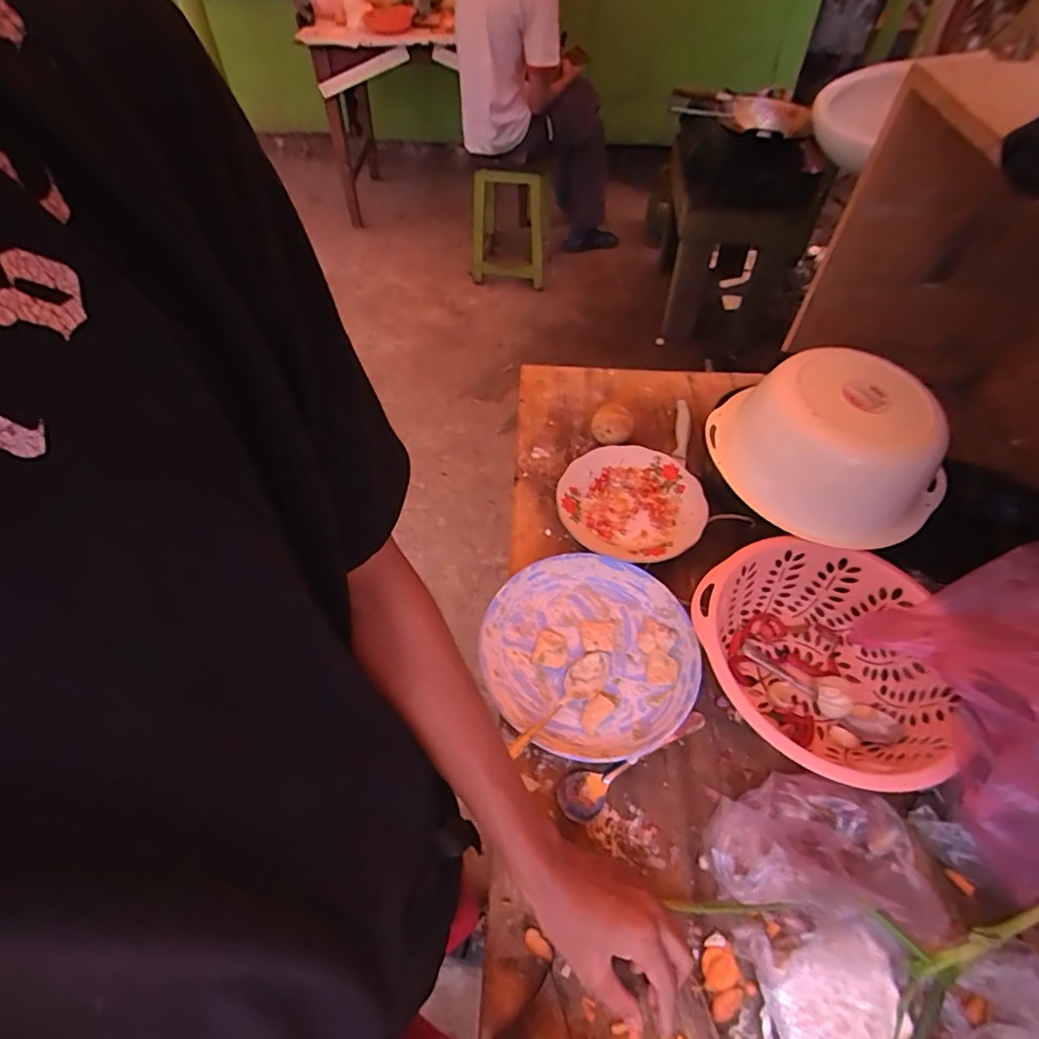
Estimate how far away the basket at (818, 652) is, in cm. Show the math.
Edges: (697, 585), (955, 772)
Real span across the view ≈ 31.7 cm
Span in pixels = √((955 - 697)² + (772 - 585)²) = 319 px
Focal length ≈ 560 px
Distance = focal length × real span / span in pixels = 560 × 31.7 / 319 = 55.6 cm
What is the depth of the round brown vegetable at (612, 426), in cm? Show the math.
Edges: (589, 424), (634, 424)
Real span across the view ≈ 6.4 cm
Span in pixels = 634 - 589 = 45 px
Distance = focal length × real span / span in pixels = 560 × 6.4 / 45 = 79.6 cm
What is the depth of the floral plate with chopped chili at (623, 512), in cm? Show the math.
Edges: (555, 504), (708, 504)
Real span across the view ≈ 19.4 cm
Span in pixels = 708 - 555 = 153 px
Distance = focal length × real span / span in pixels = 560 × 19.4 / 153 = 71.0 cm
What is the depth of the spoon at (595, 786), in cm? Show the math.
Edges: (568, 819), (696, 711)
Real span across the view ≈ 16.0 cm
Span in pixels = √((696 - 568)² + (819 - 711)²) = 167 px
Distance = focal length × real span / span in pixels = 560 × 16.0 / 167 = 53.7 cm
